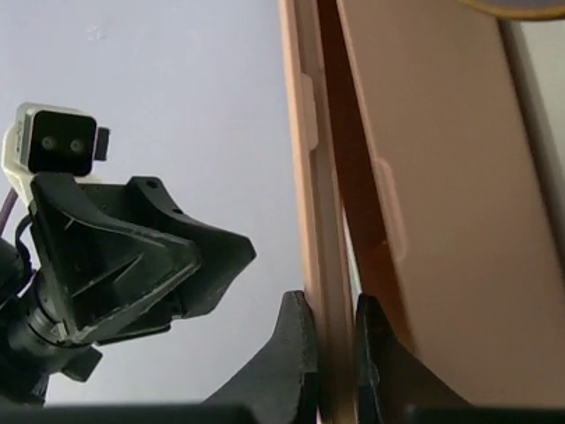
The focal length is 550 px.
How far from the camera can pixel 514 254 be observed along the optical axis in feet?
0.43

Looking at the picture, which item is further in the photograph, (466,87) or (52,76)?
(52,76)

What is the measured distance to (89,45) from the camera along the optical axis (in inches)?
31.08

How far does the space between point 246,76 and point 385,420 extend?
753 mm

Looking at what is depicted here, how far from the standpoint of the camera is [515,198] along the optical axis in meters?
0.14

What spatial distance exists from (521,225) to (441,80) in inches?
1.71

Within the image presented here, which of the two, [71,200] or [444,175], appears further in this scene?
[71,200]

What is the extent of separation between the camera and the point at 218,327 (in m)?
0.78

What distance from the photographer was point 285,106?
78.3 cm

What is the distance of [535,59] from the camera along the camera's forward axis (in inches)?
4.85

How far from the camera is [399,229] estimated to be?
0.13m

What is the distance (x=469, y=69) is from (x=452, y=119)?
0.050 ft

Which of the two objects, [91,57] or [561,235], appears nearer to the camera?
[561,235]

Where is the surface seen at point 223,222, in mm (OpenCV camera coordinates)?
(-80, 15, 782)

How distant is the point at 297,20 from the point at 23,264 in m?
0.31

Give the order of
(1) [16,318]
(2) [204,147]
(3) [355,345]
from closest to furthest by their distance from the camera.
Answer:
(3) [355,345]
(1) [16,318]
(2) [204,147]

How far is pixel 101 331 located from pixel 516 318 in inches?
9.08

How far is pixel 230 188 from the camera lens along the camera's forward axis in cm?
78.3

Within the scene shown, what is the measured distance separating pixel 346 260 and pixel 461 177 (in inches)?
1.43

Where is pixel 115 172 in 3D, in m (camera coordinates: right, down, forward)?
(-0.227, -0.054, 0.786)

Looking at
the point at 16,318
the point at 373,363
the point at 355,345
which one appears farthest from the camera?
the point at 16,318

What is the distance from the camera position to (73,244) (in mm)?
306

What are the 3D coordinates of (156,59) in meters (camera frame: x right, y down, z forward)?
(-0.170, -0.210, 0.788)
